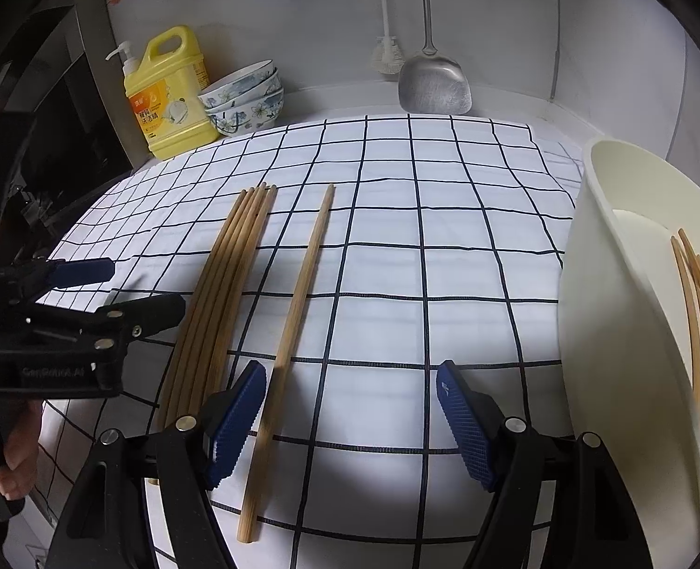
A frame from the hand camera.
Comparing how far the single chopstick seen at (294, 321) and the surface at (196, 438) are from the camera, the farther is the single chopstick seen at (294, 321).
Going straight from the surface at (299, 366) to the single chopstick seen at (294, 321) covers 2.5 cm.
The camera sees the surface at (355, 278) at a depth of 15.9 cm.
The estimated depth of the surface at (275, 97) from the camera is 31.7 cm.
